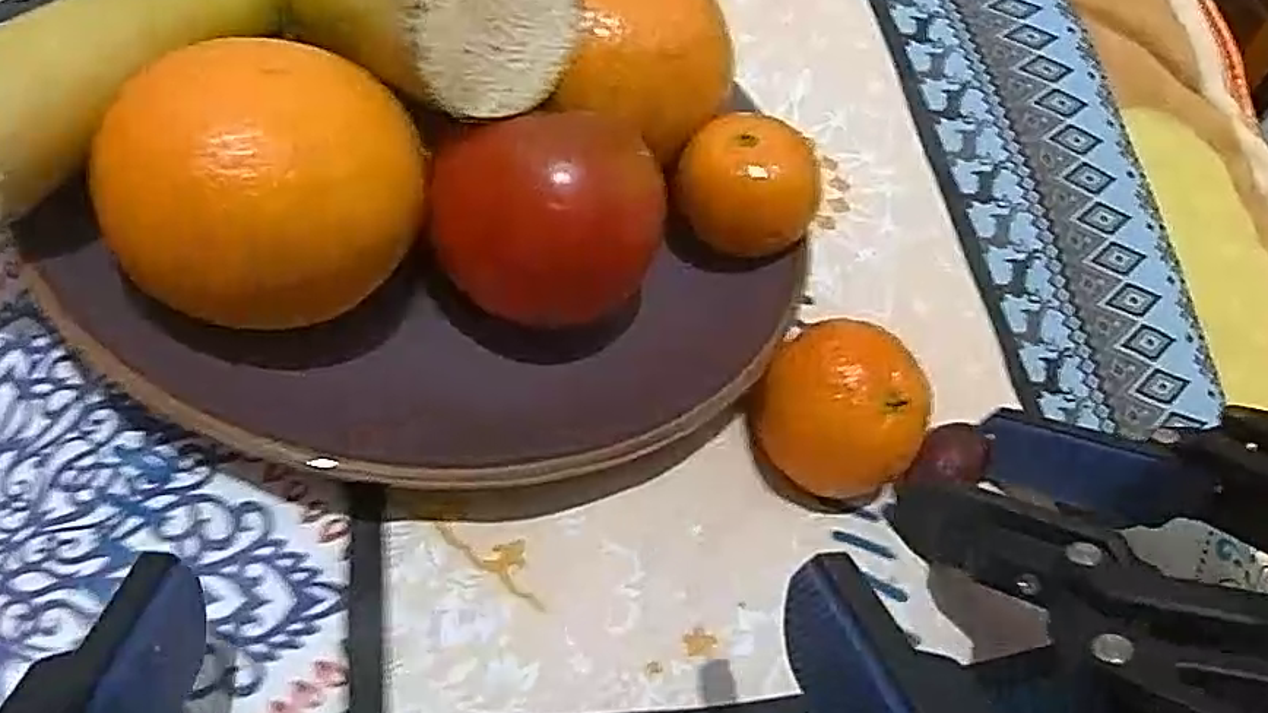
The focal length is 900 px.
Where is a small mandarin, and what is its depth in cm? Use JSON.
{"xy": [747, 186], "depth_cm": 19.5}
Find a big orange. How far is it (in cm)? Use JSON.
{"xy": [257, 183], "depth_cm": 14.8}
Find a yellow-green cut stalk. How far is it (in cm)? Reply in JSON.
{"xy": [60, 88], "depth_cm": 15.1}
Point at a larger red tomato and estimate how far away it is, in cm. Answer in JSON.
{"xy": [550, 219], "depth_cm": 16.4}
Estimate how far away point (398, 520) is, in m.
0.162
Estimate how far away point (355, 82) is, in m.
0.165
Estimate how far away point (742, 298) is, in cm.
19.9
